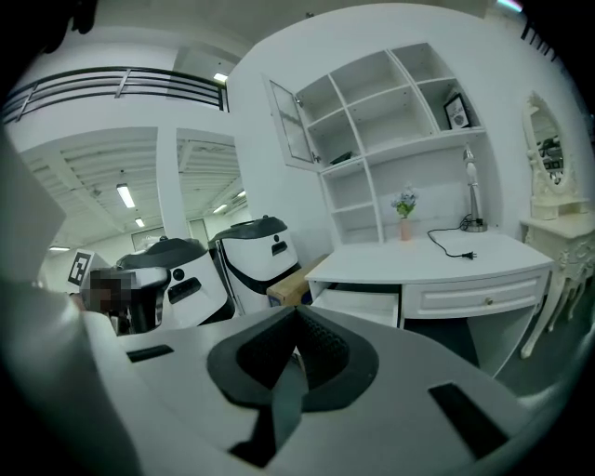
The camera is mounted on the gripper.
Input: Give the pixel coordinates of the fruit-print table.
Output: No fruit-print table in view
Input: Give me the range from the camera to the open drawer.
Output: 569 mm
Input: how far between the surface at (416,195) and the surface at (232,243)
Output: 1094 mm
